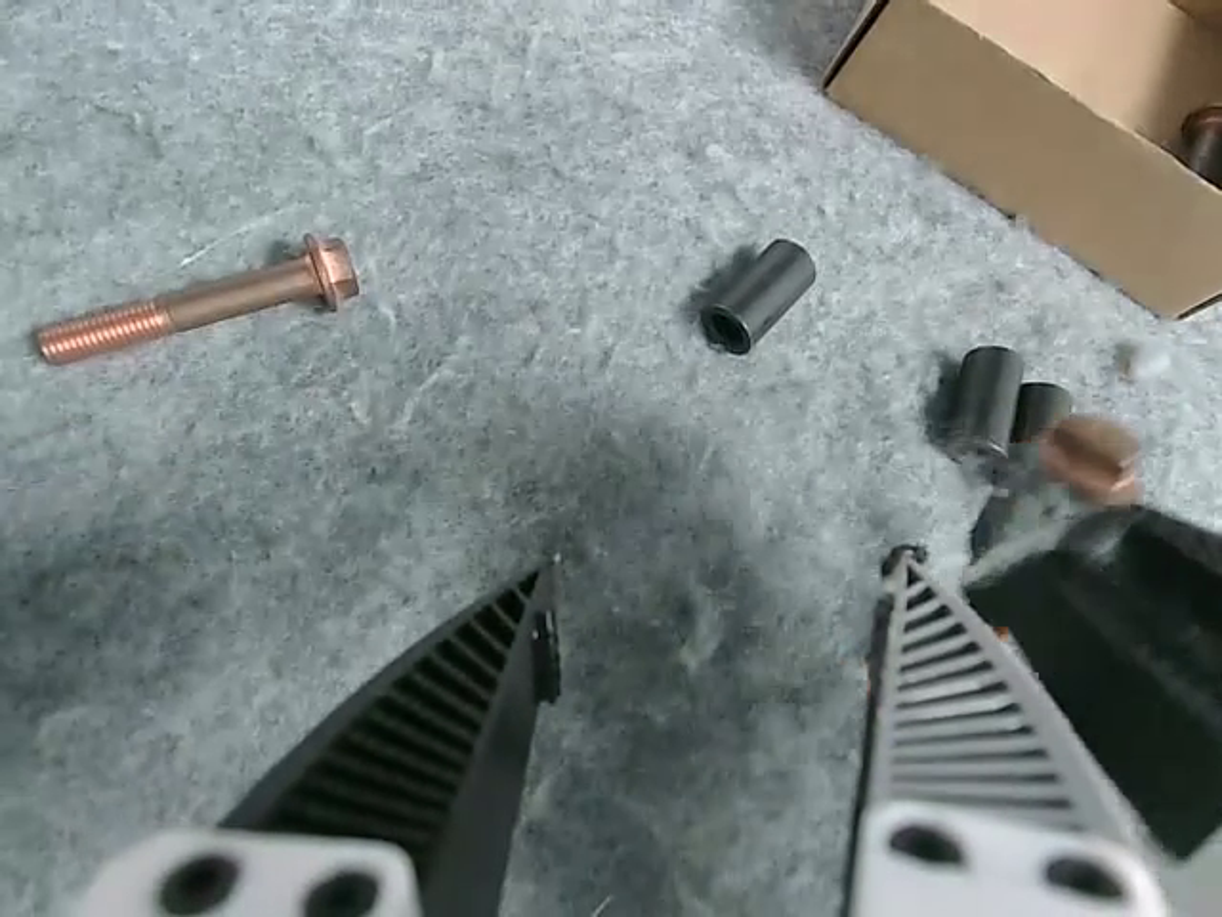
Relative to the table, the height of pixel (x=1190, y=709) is 0.110 m.
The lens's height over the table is 0.219 m.
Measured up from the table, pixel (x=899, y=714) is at 0.134 m.
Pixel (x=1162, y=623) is 0.103 m above the table.
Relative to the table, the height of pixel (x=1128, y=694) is 0.100 m.
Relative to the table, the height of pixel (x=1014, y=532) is 0.081 m.
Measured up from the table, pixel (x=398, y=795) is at 0.123 m.
